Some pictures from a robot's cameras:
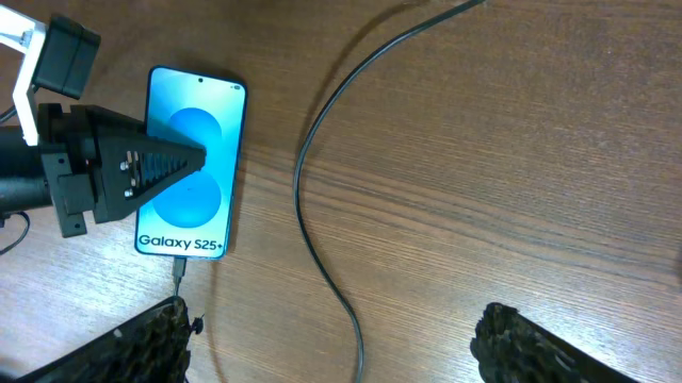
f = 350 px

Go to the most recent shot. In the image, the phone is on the left.
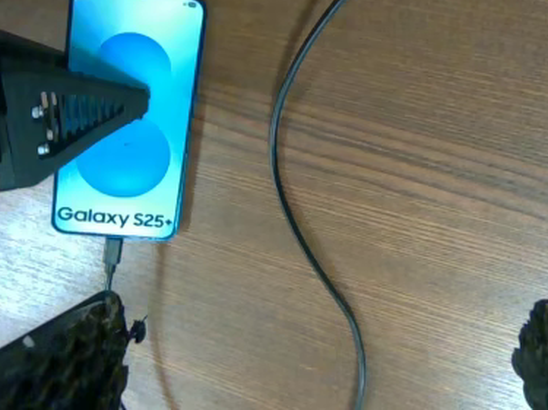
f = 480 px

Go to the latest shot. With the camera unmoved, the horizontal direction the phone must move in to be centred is right.
